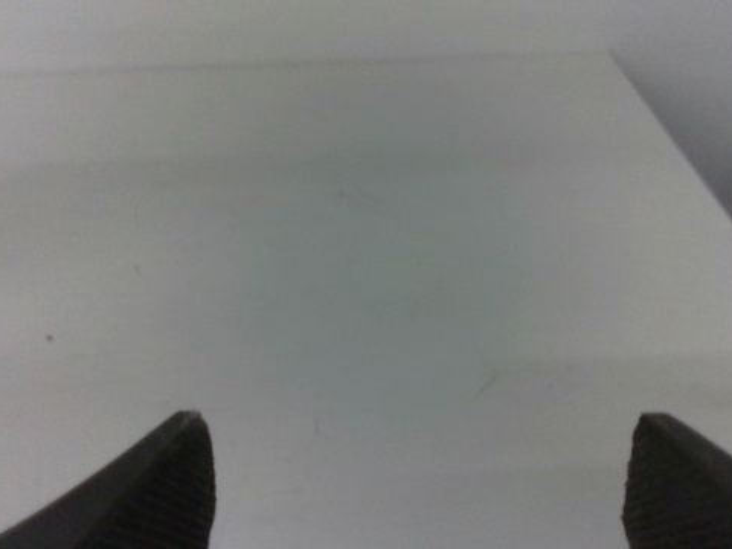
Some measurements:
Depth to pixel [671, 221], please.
0.400 metres

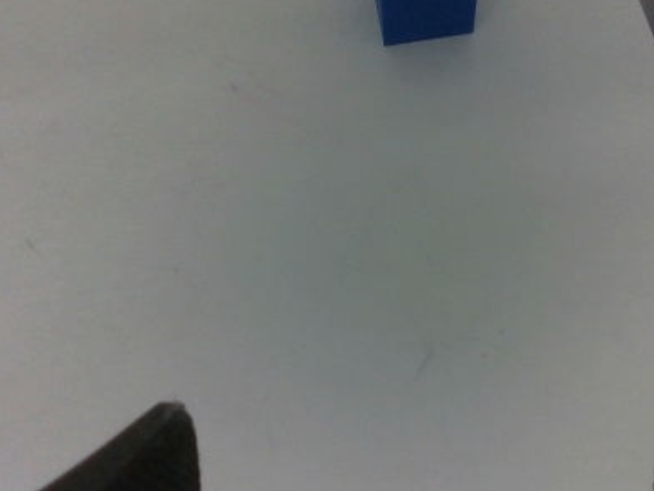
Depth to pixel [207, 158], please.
0.407 metres

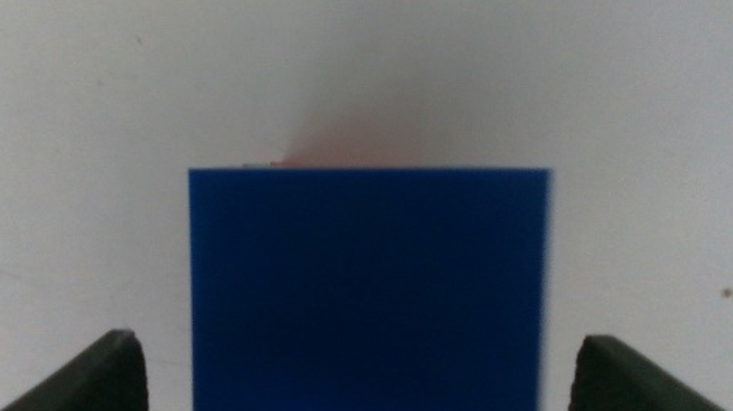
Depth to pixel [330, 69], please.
0.234 metres

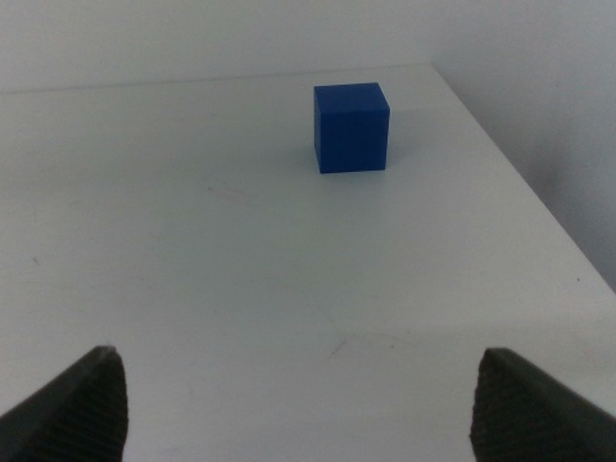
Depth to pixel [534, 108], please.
0.683 metres

